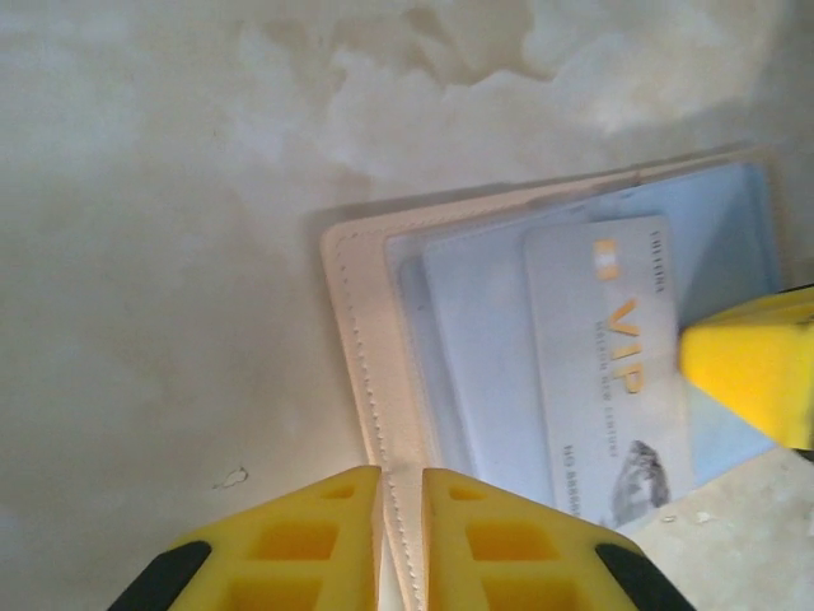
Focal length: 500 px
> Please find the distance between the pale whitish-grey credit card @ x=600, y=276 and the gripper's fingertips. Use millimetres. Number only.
84
